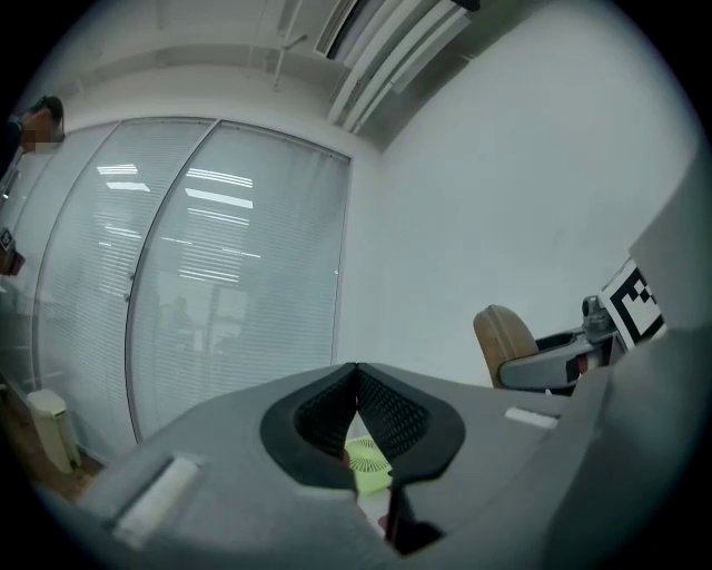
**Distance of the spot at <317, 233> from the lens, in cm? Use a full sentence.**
The range from the camera to the spot at <317, 233> is 95.8 cm.

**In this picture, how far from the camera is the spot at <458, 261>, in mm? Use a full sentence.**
Looking through the camera, the spot at <458, 261> is about 609 mm away.

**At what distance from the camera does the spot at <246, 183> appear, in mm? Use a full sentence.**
From the viewpoint of this photo, the spot at <246, 183> is 802 mm away.

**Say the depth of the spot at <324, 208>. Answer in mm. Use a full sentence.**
From the lens, the spot at <324, 208> is about 1013 mm away.

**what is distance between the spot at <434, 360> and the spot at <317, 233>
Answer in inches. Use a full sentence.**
The 3D distance between the spot at <434, 360> and the spot at <317, 233> comes to 35.0 in.

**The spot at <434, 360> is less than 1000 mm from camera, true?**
Yep.

